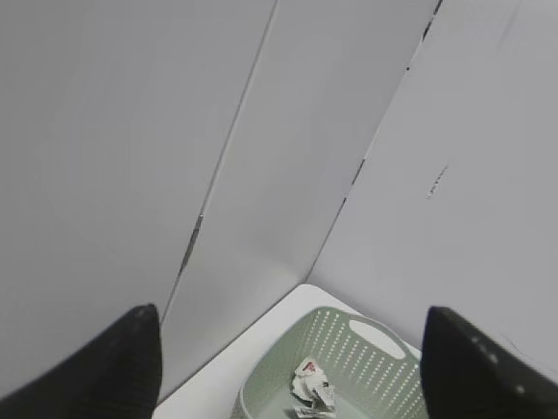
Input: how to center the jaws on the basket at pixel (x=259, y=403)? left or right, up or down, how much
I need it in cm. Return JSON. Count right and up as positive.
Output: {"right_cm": -2.4, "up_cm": -27.0}
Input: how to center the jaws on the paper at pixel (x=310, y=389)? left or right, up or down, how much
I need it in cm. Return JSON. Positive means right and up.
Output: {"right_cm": 2.9, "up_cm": -28.1}
